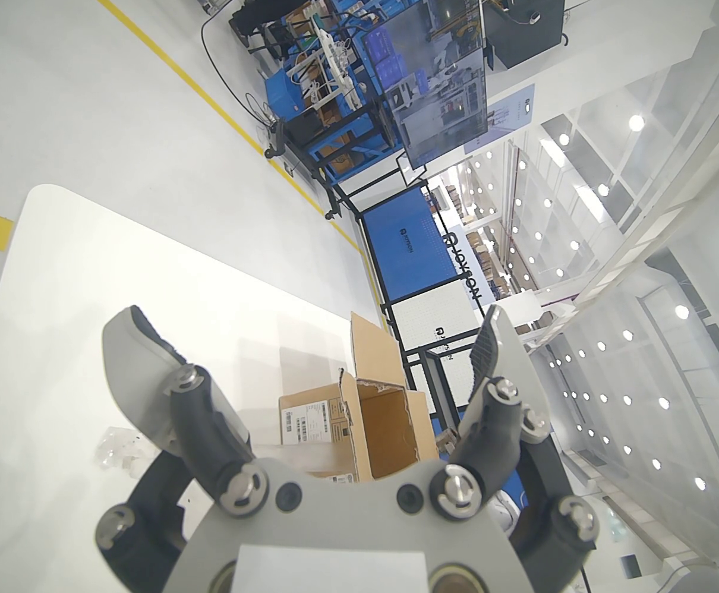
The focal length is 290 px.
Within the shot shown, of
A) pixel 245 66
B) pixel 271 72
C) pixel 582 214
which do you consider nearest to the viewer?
pixel 245 66

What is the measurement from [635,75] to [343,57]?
3455 millimetres

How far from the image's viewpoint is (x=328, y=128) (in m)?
2.609

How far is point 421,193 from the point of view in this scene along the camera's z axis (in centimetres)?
401.9

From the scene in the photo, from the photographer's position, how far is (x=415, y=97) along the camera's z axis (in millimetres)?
2394

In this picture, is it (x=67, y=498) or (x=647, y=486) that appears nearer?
(x=67, y=498)

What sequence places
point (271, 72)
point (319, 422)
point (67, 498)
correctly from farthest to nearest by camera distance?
1. point (271, 72)
2. point (319, 422)
3. point (67, 498)

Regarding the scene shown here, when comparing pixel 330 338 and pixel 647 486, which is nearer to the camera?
pixel 330 338

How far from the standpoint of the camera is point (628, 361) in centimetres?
513.8

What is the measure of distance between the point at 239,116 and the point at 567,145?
194.74 inches

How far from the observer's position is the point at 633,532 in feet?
15.296

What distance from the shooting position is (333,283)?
264.8 centimetres

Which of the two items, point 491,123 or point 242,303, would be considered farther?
point 491,123

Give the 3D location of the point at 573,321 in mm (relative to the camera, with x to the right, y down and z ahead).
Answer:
(4538, 535, 6006)

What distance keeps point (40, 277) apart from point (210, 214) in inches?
54.14

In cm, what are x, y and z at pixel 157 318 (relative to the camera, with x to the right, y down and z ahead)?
(-27.5, 2.9, 37.2)

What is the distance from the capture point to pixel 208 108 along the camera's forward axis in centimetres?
182.5

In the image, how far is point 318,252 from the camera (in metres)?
2.578

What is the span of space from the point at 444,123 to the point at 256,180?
1868mm

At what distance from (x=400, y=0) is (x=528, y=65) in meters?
1.580

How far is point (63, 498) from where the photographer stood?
223mm

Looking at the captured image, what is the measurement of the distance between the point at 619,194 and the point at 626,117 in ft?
3.462

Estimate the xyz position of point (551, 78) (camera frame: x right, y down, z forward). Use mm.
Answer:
(2163, -2460, 3072)
